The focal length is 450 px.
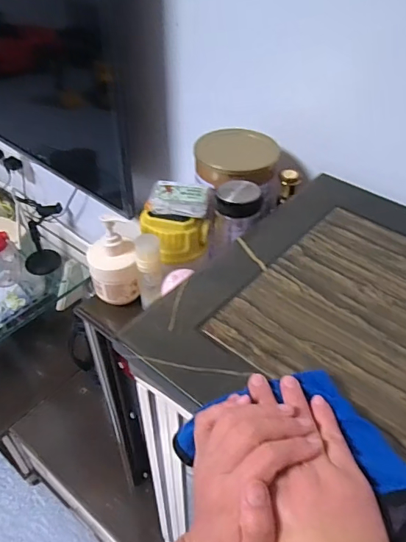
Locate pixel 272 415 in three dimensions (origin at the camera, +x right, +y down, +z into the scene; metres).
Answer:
(0.055, 0.115, 0.360)

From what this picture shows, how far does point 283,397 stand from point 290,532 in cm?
10.9

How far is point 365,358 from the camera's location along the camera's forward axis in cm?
45.6

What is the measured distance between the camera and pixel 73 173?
2.376 meters

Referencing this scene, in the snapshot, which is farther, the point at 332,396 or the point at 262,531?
the point at 332,396

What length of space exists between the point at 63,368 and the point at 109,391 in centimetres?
95.1

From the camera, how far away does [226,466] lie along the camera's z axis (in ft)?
1.129

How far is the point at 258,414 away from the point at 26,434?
1854mm

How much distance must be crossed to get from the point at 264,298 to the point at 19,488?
133.3 cm

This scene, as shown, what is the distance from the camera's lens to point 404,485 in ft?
1.108

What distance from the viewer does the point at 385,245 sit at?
1.919 feet

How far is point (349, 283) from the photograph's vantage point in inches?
20.84

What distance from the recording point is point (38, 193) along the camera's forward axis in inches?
57.76

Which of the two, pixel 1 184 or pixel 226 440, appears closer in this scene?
pixel 226 440

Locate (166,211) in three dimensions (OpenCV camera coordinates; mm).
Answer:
(-52, -86, 652)

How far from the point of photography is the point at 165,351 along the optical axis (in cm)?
45.2

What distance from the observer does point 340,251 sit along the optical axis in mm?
573

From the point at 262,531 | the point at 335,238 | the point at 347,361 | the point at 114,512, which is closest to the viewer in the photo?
the point at 262,531

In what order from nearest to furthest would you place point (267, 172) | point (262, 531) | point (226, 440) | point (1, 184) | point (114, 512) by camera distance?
point (262, 531) → point (226, 440) → point (267, 172) → point (114, 512) → point (1, 184)

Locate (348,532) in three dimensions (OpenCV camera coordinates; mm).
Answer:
(100, 180, 312)

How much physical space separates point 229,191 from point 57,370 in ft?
4.328

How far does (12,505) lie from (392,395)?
1.416 metres

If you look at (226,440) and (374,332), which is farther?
(374,332)
